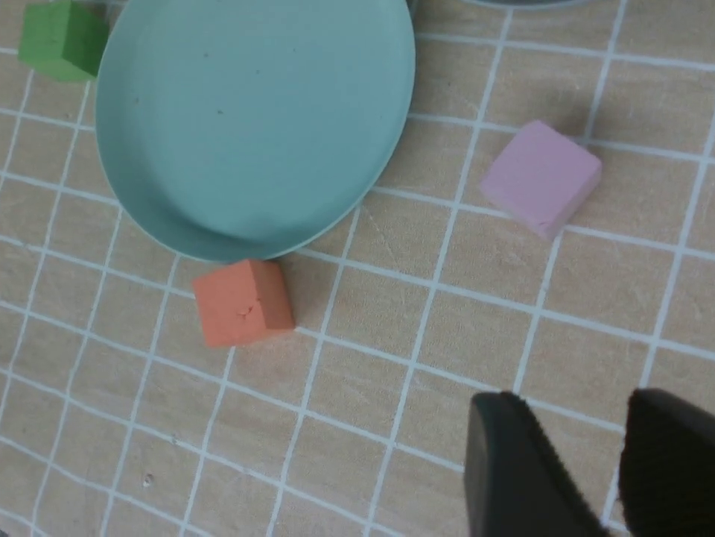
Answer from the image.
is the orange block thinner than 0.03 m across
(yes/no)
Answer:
no
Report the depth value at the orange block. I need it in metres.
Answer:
0.327
